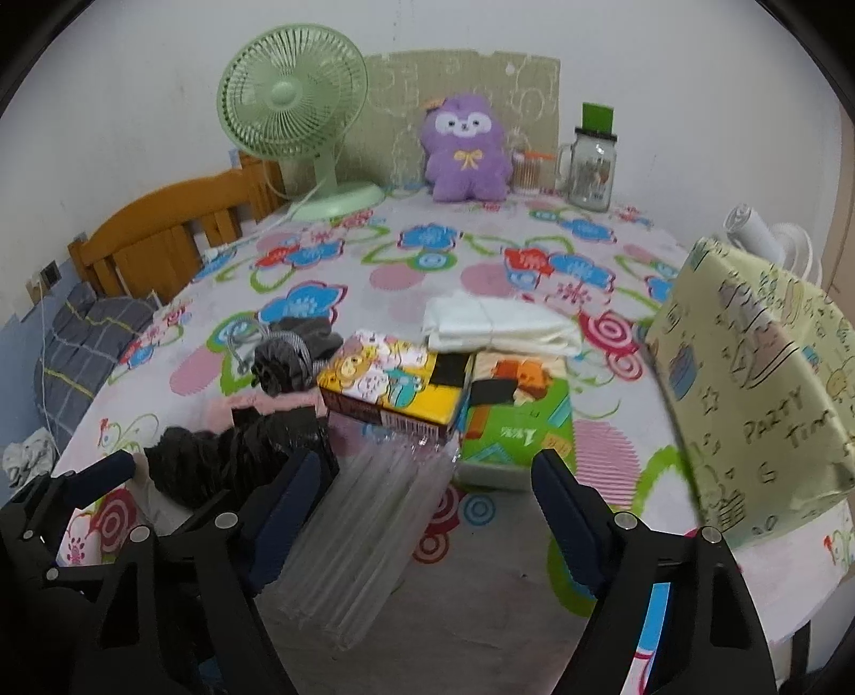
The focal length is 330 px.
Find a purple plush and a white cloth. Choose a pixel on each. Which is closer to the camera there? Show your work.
Purple plush: at (461, 133), depth ~ 41.8 cm
White cloth: at (461, 322), depth ~ 17.2 cm
Compare the depths: 17.2 < 41.8
Closer: white cloth
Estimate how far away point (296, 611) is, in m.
0.107
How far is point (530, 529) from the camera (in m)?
0.132
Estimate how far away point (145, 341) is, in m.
0.263
